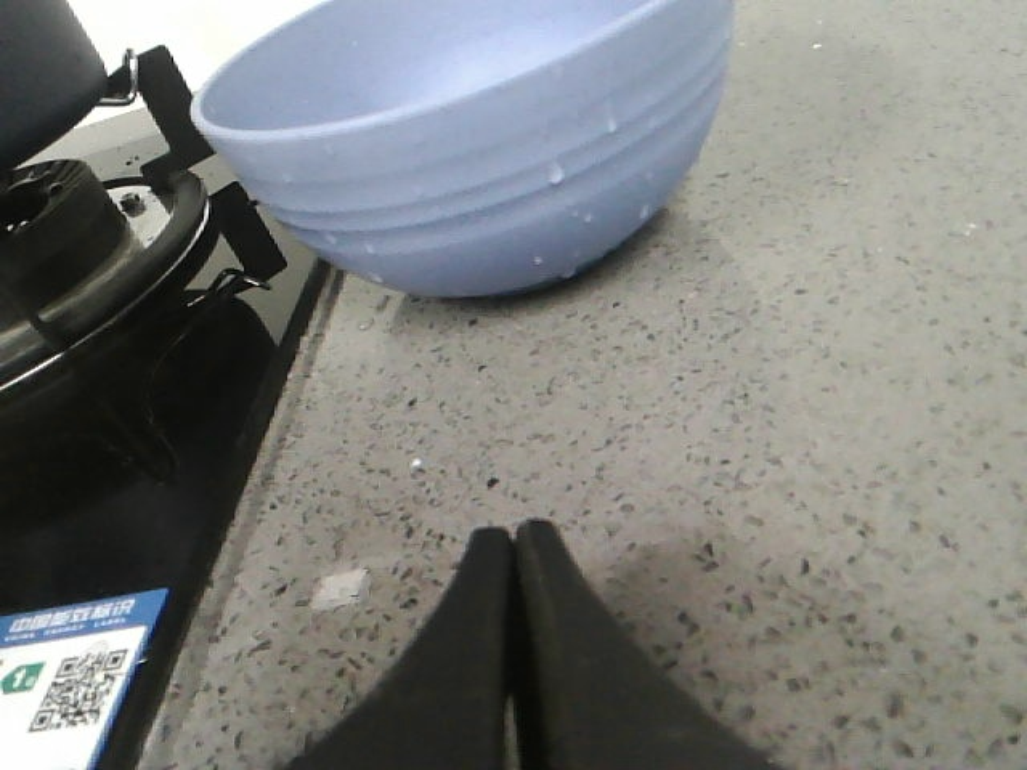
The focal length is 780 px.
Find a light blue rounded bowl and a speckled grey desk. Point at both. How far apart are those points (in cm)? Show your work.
Light blue rounded bowl: pixel (483, 145), depth: about 16.0 cm
Speckled grey desk: pixel (771, 483), depth: about 15.3 cm
Offset in the image plane: about 8.8 cm
Depth offset = 16.0 - 15.3 = 0.7 cm
Total distance = sqrt(offset in the image plane^2 + depth offset^2) = sqrt(8.8^2 + 0.7^2) = 8.8 cm
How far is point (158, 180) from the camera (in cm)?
35.6
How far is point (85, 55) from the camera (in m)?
0.288
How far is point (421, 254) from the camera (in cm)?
18.6
